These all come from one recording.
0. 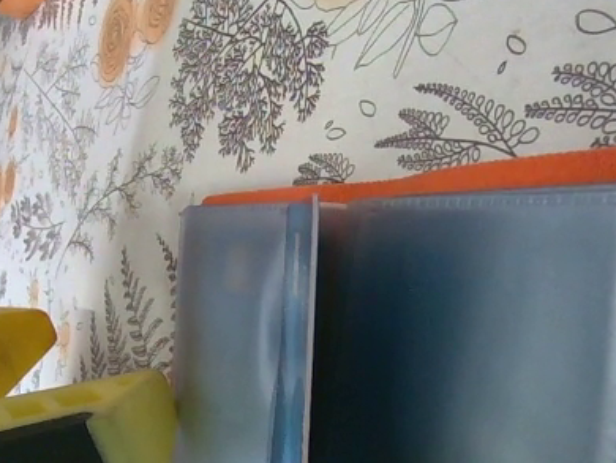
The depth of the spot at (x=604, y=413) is 2.9 in.
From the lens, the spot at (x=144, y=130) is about 8.8 in away.
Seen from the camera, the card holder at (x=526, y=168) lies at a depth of 3.7 in.
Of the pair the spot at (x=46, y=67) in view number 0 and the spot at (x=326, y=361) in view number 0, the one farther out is the spot at (x=46, y=67) in view number 0.
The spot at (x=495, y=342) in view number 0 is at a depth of 3.4 in.
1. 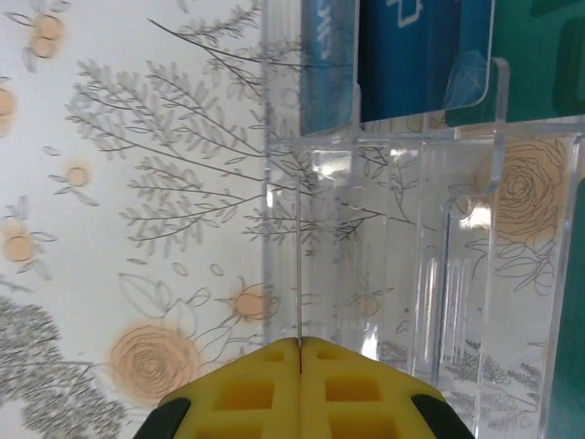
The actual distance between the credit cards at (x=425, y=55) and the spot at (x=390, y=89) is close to 0.4 in.
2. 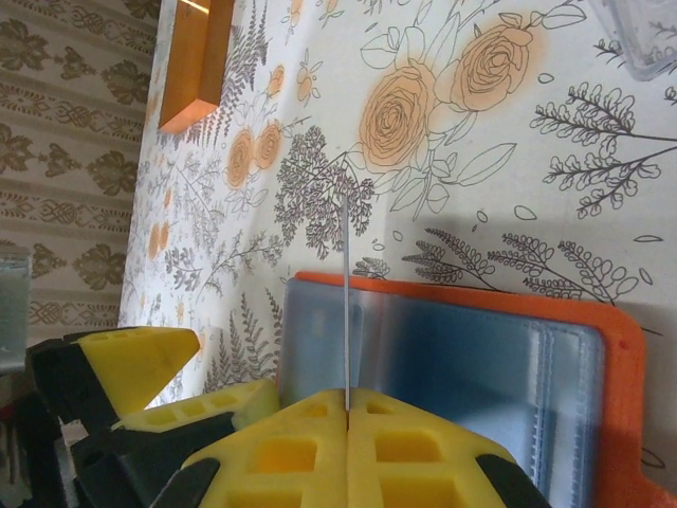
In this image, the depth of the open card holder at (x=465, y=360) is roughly 4.2 in.
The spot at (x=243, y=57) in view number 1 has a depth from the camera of 5.4 in.
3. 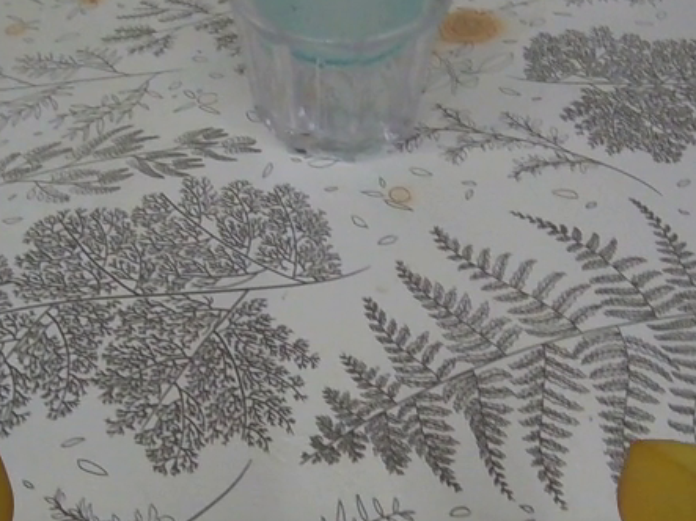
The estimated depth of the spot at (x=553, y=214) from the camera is 8.5 in.
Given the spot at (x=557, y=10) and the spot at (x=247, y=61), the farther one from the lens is the spot at (x=557, y=10).
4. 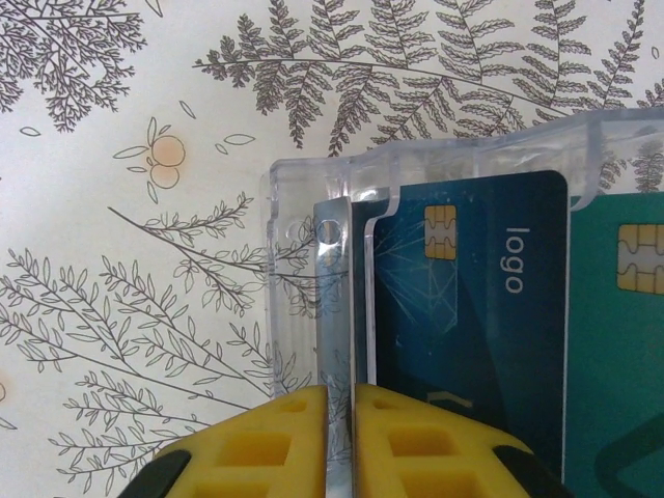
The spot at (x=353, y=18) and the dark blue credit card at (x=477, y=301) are 3.9 in apart.
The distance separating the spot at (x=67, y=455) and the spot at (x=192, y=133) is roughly 4.4 in.
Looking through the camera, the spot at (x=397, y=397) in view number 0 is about 4.0 in away.
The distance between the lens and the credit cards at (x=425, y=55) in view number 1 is 3.2 in.
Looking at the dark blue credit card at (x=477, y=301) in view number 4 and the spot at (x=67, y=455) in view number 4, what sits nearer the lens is the dark blue credit card at (x=477, y=301) in view number 4.
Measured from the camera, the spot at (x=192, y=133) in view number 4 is 4.9 in away.
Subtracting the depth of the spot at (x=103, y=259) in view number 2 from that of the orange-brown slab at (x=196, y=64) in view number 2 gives -11.1 in.
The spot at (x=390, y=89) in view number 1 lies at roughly 3.5 in from the camera.
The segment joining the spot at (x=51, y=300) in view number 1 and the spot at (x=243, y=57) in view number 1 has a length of 5.3 in.
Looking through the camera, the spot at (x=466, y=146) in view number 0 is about 4.3 in away.
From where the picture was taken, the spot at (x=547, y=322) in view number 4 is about 2.6 in away.
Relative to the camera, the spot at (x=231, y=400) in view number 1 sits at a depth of 2.8 in.
